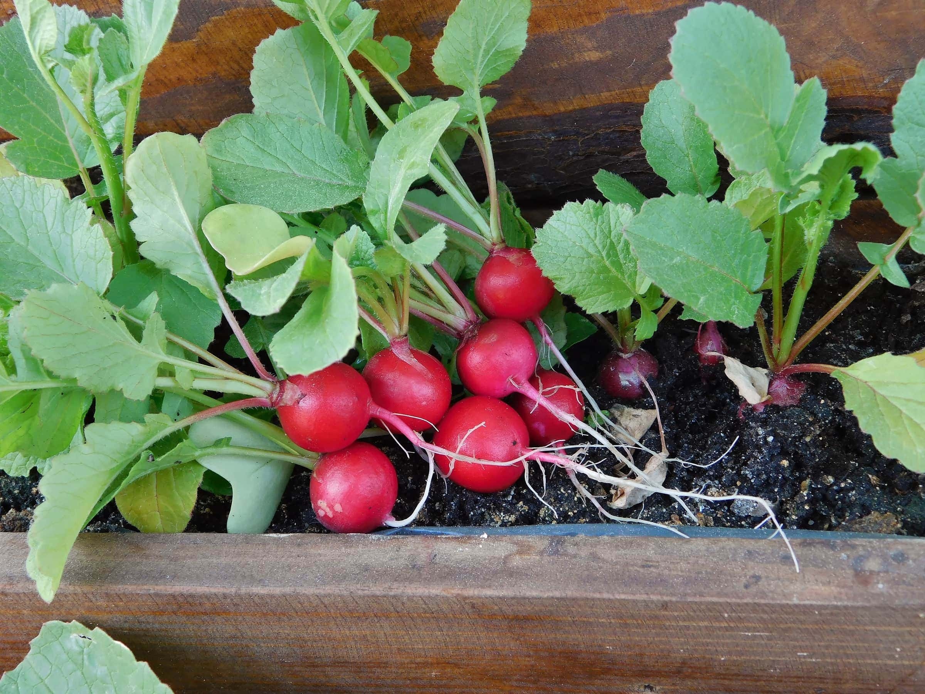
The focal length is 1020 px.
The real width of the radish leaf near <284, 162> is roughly 2.8 centimetres.
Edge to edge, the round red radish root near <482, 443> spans 3.0 centimetres.
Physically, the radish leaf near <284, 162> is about 5.1 centimetres in length.
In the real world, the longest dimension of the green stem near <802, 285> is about 5.2 centimetres.
